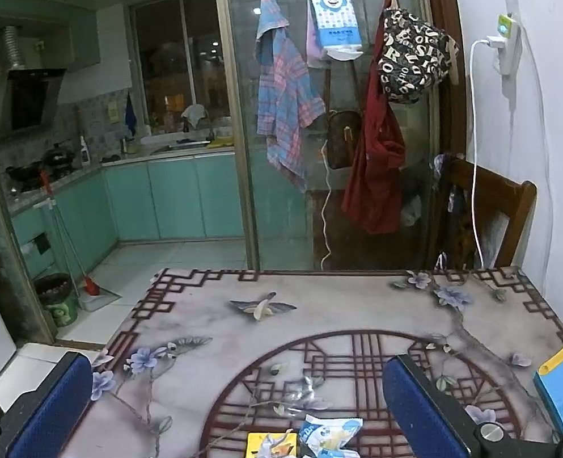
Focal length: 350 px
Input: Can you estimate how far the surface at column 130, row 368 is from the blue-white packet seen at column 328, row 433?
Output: 332 mm
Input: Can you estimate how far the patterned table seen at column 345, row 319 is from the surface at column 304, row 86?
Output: 764 mm
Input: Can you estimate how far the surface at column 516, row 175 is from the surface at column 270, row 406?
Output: 785 mm
